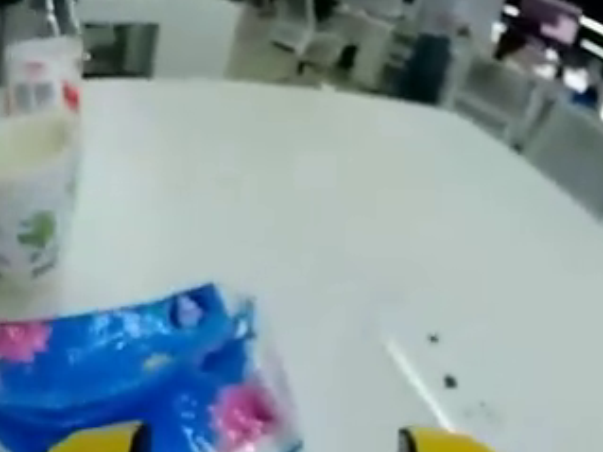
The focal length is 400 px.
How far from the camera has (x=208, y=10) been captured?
5.424ft

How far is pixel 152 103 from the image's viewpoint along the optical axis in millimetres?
438

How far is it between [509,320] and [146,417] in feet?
0.875

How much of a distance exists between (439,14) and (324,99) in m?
2.918

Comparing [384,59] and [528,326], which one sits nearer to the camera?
[528,326]

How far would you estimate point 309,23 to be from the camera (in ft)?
8.640

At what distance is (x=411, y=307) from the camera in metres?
0.262

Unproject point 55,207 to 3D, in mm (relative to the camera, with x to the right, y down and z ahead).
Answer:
(-119, -11, 169)

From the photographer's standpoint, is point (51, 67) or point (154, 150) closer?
point (51, 67)

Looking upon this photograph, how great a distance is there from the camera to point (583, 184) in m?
1.130

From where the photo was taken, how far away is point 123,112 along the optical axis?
0.400 meters

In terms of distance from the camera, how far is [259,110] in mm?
493

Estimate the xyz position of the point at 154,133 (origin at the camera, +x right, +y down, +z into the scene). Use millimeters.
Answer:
(-145, -94, 373)

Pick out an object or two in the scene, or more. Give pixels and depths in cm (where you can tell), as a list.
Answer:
- empty paper cup [17,199]: 14.6 cm
- blue tissue pack [140,401]: 13.7 cm
- white table [401,246]: 31.9 cm
- clear water bottle [42,57]

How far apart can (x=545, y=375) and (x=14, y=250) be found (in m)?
0.344

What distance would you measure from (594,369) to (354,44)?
4229 mm

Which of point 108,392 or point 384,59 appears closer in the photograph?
point 108,392

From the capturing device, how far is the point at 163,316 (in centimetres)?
19.3
